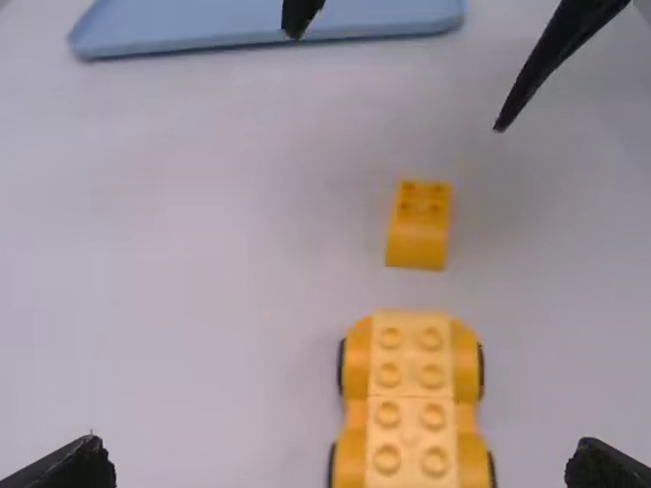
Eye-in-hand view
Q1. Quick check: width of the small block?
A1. around 32 millimeters

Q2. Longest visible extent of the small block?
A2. around 49 millimeters

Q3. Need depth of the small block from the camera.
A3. around 246 millimeters

